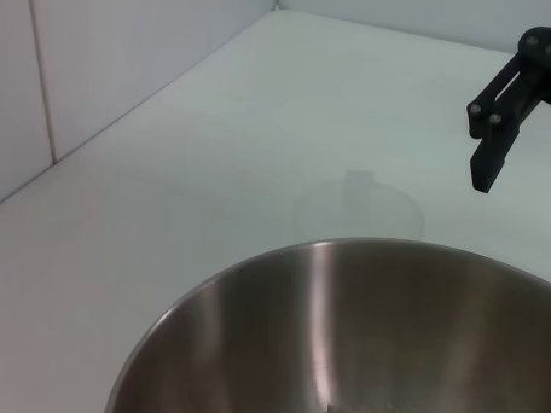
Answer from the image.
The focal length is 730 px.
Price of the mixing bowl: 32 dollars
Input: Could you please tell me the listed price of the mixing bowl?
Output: The listed price of the mixing bowl is 32 dollars.
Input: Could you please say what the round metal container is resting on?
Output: The round metal container is on a white surface.
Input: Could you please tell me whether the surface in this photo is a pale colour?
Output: Yes, it is.
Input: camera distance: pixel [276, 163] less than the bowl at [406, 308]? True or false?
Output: false
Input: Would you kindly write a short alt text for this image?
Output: A shiny metal bowl sits in front of a faint round outline on a white surface, with a black jointed gripper part at the right.
